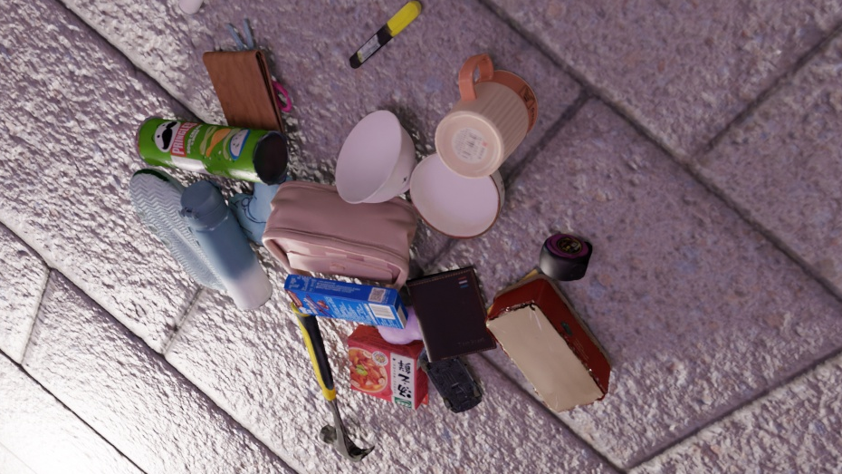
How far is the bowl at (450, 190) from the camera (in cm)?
98.6
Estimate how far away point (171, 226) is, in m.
1.219
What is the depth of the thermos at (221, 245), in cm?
120.1
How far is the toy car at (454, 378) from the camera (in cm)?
118.5
